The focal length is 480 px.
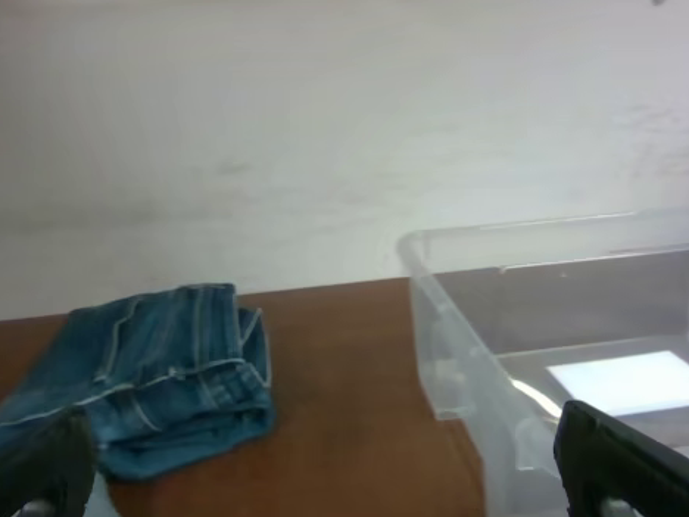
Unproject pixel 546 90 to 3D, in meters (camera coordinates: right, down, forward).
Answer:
(0.256, -0.213, 0.613)

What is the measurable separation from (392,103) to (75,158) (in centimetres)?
38.7

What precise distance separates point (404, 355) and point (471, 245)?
0.455 ft

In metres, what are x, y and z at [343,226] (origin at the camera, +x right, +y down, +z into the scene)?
(-0.002, -0.043, 0.635)

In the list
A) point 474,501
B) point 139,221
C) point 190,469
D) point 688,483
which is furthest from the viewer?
point 139,221

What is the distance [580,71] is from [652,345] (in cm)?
34.9

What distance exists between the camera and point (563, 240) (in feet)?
1.426

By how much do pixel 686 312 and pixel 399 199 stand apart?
0.334 meters

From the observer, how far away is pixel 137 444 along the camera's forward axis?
343 mm

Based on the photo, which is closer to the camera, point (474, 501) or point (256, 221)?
point (474, 501)

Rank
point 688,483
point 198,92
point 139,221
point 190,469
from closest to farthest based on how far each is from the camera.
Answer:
1. point 688,483
2. point 190,469
3. point 198,92
4. point 139,221

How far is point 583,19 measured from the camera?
589 millimetres

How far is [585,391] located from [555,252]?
12.2 cm

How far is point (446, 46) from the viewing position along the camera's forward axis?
1.888ft

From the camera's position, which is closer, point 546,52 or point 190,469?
point 190,469

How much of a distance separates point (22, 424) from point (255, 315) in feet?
0.686

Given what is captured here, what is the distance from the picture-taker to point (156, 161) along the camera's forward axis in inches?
22.46

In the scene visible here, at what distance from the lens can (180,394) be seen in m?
0.341

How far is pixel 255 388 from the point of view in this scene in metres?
0.352

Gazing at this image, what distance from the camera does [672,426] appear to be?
1.225 feet

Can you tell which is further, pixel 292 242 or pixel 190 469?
pixel 292 242

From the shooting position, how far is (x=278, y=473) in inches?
13.80

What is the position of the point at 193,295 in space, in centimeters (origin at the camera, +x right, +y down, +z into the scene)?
(-16.2, 3.9, 50.5)
